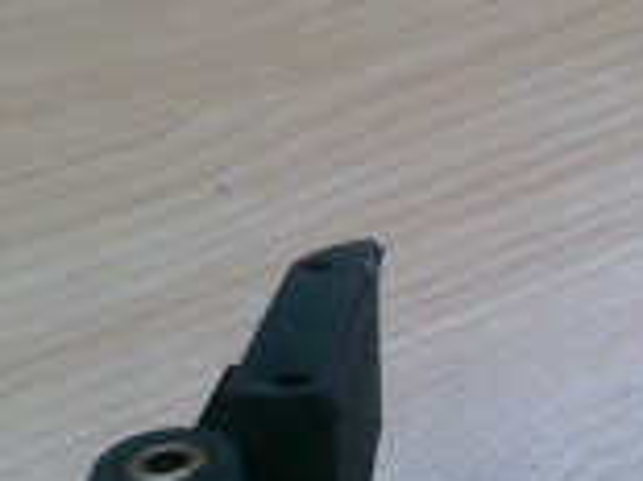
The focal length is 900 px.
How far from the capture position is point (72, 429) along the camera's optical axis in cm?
15.4

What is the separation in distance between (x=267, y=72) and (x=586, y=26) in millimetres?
78

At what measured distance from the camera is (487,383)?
5.85 inches

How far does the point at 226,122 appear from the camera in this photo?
204mm

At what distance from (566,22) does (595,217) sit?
67mm

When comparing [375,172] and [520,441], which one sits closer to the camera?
[520,441]

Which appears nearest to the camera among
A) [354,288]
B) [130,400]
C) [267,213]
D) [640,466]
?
[354,288]

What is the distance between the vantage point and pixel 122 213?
187mm

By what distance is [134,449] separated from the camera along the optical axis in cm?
7.2

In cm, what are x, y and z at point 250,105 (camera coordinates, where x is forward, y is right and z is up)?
(20.7, -1.5, 3.0)

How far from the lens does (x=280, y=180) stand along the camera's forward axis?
189mm

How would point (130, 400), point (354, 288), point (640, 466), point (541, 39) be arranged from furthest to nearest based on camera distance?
point (541, 39) → point (130, 400) → point (640, 466) → point (354, 288)

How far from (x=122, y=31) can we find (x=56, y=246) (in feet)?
0.237

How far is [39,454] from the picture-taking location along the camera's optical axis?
15.1 cm

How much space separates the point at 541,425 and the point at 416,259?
0.042 metres

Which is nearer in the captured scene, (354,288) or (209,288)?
(354,288)

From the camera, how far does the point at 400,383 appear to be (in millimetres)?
151

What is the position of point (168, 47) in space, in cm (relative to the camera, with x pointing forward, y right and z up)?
(22.6, -3.6, 4.6)

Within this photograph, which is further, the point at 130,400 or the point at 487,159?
the point at 487,159

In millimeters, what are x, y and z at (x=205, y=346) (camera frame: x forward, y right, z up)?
(162, -20, -19)

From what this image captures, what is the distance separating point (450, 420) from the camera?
14.5cm

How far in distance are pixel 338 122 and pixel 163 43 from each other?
0.054m
